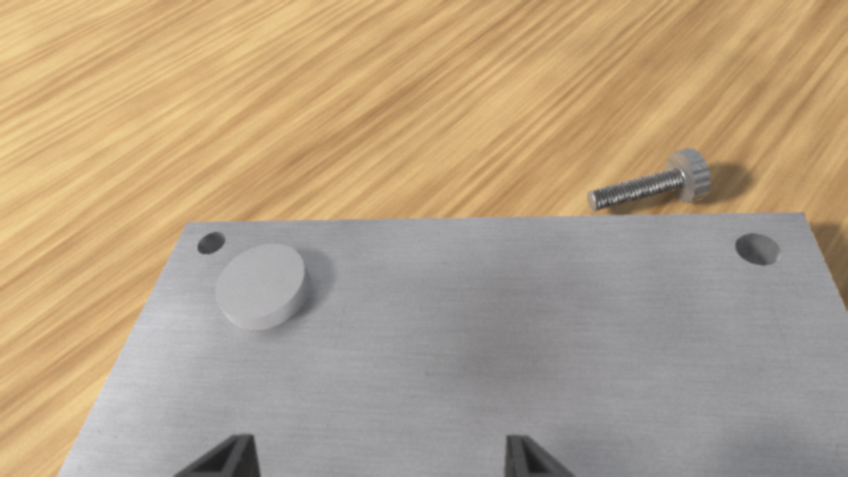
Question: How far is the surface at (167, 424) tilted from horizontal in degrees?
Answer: around 0 degrees

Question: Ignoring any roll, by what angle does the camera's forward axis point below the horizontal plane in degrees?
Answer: around 49 degrees

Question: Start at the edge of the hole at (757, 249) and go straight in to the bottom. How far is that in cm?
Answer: around 1 cm

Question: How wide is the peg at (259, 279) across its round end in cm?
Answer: around 3 cm

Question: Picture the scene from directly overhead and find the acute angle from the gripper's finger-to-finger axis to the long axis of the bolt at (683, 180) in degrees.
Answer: around 13 degrees

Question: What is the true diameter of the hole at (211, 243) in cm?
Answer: around 1 cm

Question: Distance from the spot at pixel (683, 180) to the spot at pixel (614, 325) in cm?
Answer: around 7 cm

